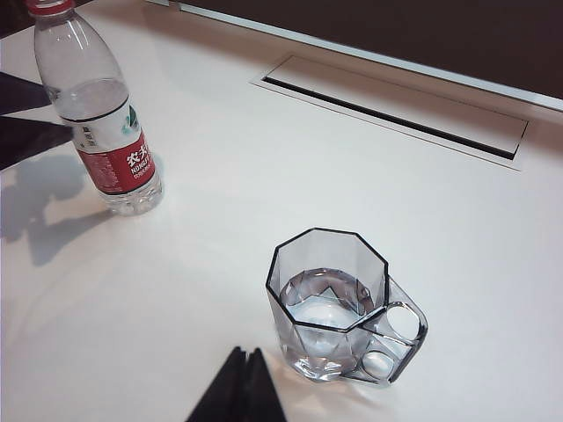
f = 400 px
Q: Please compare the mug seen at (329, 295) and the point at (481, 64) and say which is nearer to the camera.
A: the mug seen at (329, 295)
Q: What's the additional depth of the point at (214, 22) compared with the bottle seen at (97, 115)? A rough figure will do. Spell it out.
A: forty-four centimetres
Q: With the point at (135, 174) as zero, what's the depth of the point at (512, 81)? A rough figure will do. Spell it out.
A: sixteen centimetres
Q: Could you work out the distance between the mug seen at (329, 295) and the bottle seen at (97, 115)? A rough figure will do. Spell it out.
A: twenty-five centimetres
